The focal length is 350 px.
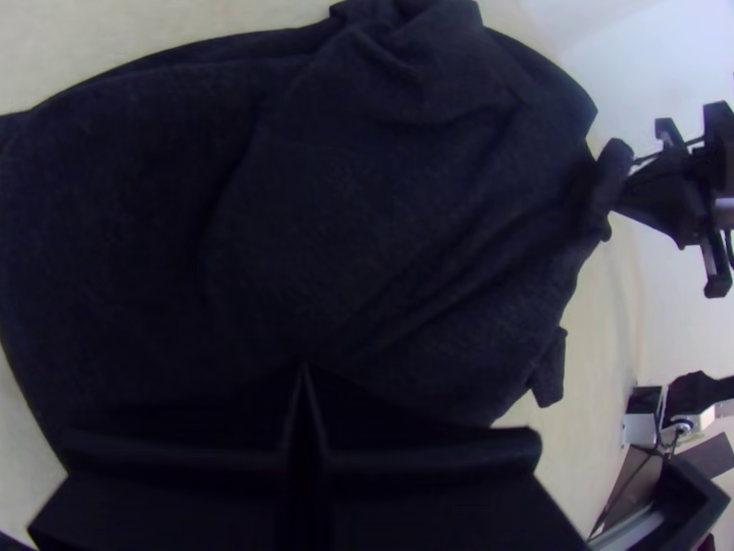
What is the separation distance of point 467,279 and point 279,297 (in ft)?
0.27

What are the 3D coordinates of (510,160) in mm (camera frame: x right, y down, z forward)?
(83, -64, 181)

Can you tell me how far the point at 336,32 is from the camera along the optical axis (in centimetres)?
13.7

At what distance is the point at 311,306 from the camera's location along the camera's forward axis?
11.5 cm

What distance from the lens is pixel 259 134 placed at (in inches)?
4.39

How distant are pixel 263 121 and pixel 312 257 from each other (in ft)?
0.17

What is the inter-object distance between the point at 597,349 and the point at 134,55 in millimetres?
393

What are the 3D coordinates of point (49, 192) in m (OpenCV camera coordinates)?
(-0.092, -0.026, 0.070)

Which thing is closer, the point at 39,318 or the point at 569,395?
the point at 39,318

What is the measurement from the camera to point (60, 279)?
0.07 metres

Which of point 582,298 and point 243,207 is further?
point 582,298

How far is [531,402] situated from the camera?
0.20 m

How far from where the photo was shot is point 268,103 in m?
0.11

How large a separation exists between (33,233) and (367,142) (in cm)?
12.6

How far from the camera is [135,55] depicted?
8.8cm

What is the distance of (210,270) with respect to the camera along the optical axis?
0.10 m

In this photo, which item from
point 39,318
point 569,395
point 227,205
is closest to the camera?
point 39,318

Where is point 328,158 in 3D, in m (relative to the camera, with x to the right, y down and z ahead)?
(-0.013, -0.043, 0.126)

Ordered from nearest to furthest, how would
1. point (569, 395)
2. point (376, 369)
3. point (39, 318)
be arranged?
point (39, 318) → point (376, 369) → point (569, 395)

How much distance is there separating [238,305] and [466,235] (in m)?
0.10

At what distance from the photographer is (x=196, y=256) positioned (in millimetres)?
99

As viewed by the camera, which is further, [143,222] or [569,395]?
[569,395]

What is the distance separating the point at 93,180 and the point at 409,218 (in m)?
0.12
